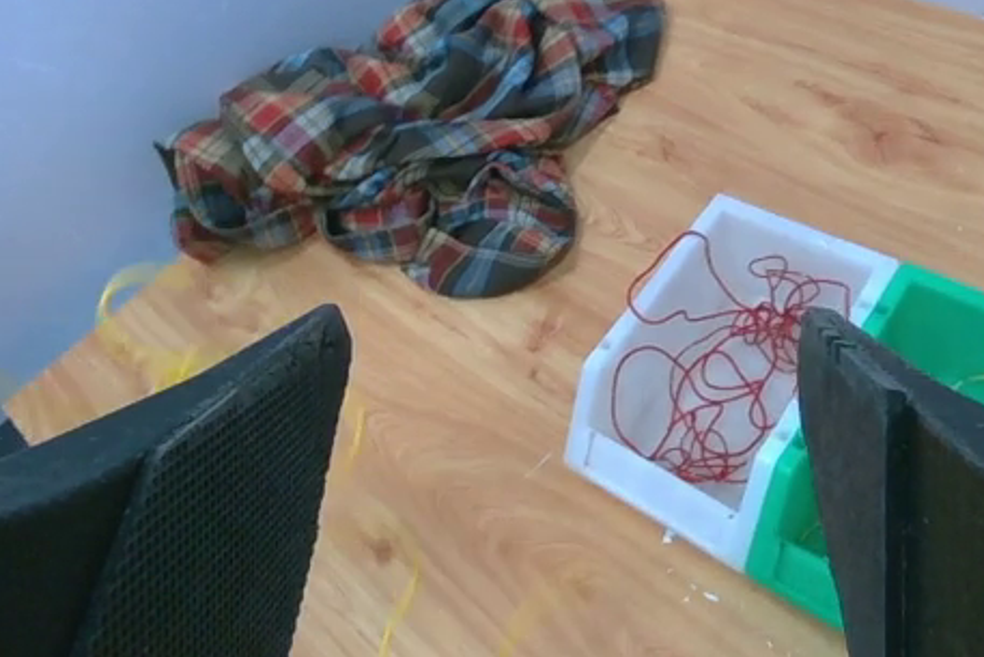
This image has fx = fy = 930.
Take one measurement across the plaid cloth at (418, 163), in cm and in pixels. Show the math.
Real span ~ 37.2 cm
Endpoints: (276, 247), (664, 19)
Apparent span = sqrt((664 - 276)**2 + (247 - 19)**2) = 450 px
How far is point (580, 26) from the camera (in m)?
0.756
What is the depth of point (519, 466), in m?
0.570
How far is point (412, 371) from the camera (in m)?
0.635
